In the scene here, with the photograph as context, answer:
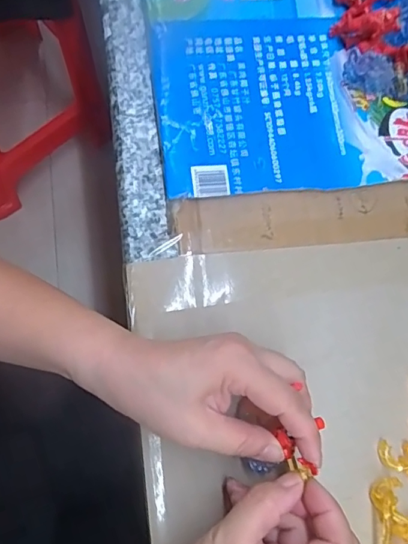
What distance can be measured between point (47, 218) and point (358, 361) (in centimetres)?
96.3

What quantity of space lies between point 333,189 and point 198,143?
0.104 metres

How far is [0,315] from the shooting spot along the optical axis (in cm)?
26.4

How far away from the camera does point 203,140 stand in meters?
0.358

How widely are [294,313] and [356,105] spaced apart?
0.172m

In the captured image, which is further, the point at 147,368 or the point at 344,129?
the point at 344,129

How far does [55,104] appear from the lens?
1251 mm

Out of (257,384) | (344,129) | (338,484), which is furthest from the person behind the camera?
(344,129)

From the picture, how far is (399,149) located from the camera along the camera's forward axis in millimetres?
381

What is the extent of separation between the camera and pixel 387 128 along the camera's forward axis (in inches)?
15.13

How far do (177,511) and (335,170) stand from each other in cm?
26.5

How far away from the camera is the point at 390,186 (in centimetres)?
37.1

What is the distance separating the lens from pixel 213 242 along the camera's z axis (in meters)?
0.339

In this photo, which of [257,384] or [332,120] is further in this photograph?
[332,120]

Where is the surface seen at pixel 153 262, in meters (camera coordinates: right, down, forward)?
(-0.038, -0.003, 0.332)

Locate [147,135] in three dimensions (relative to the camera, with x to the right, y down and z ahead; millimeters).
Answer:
(-45, -97, 363)

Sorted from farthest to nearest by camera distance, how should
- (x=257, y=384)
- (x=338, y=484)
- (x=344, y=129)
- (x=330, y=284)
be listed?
(x=344, y=129) > (x=330, y=284) > (x=338, y=484) > (x=257, y=384)

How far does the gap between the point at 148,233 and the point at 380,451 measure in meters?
0.216

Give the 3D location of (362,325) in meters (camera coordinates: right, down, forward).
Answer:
(0.108, 0.041, 0.335)

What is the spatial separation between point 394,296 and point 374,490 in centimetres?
13.4

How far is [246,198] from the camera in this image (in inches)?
13.82

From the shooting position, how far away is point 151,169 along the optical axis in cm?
35.7
